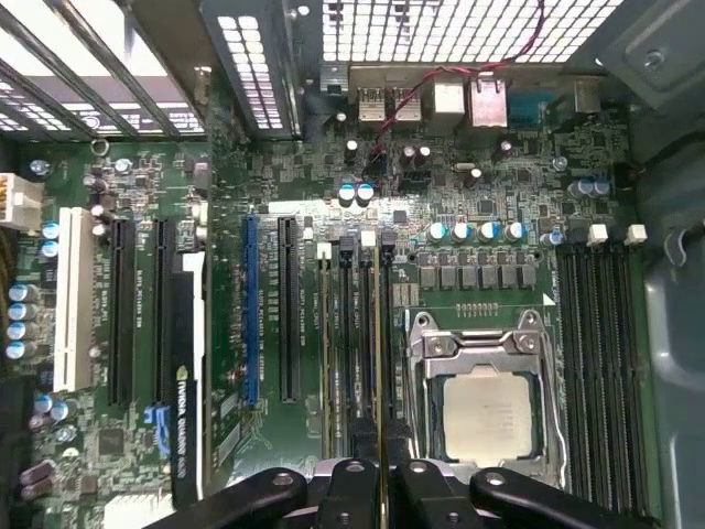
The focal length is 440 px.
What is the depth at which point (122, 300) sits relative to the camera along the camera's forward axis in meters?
0.21

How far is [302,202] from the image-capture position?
0.23 m

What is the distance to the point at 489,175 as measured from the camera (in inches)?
9.10

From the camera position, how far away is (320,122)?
0.756 feet

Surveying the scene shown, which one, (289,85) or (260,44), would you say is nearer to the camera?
(260,44)

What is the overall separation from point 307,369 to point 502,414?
0.322 ft

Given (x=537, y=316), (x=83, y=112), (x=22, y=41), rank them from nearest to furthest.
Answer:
(x=22, y=41) < (x=83, y=112) < (x=537, y=316)

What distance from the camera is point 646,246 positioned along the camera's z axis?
0.23 meters

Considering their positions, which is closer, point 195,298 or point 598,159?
point 195,298

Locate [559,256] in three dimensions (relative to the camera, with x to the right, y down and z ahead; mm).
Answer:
(108, -7, 226)

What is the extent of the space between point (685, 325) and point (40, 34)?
0.29 m

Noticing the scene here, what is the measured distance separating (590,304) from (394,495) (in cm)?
15.9

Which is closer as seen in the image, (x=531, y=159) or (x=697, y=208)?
(x=697, y=208)

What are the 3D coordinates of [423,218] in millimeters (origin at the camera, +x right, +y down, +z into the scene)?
(37, -27, 227)

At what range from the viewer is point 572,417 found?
0.22 metres

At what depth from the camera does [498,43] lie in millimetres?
183

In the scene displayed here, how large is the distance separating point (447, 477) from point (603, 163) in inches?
7.85

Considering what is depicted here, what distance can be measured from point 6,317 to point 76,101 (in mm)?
109

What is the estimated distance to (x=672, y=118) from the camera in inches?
7.95

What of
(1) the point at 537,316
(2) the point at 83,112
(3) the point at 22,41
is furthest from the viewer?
(1) the point at 537,316

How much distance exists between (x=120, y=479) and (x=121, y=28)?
0.641ft

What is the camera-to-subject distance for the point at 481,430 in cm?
21.1

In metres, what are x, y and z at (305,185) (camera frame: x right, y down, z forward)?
(-0.024, -0.044, 0.226)
